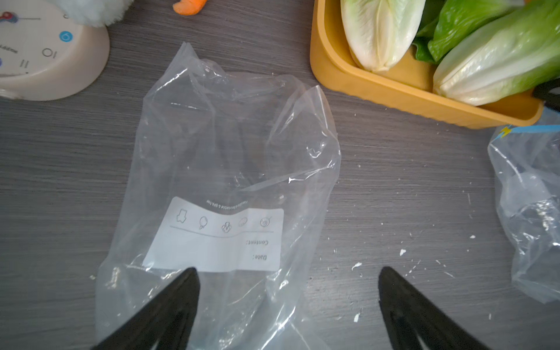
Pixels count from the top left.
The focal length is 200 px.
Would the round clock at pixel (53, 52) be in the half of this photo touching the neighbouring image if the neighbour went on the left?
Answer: Yes
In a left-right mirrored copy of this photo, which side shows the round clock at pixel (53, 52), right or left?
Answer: Right
